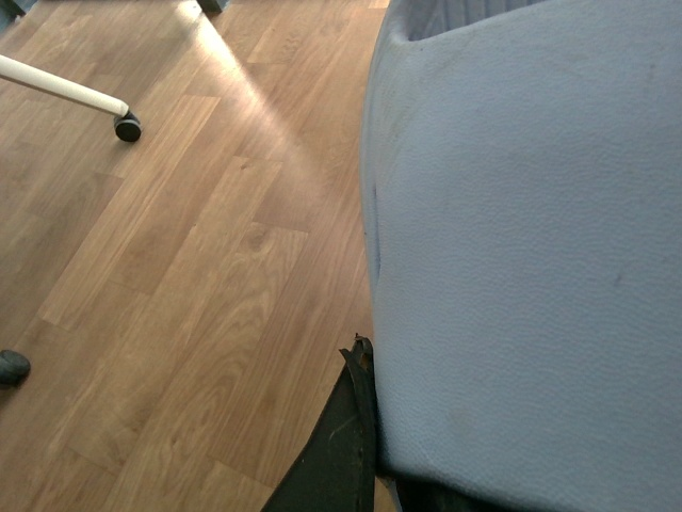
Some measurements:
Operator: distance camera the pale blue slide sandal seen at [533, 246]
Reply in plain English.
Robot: It's roughly 6.1 cm from the lens.
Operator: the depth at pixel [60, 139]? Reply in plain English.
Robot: The camera is 99.1 cm from pixel [60, 139].
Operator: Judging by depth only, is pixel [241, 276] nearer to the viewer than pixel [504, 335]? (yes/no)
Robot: no
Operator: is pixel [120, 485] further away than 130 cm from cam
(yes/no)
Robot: no
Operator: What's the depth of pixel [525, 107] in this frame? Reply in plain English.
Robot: Roughly 6.4 cm.
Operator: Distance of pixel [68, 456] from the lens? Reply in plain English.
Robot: Roughly 60.5 cm from the viewpoint.
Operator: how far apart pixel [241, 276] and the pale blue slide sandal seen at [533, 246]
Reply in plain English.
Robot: Roughly 62.6 cm.
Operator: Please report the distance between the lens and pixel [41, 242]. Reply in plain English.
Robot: 83.5 cm, roughly.
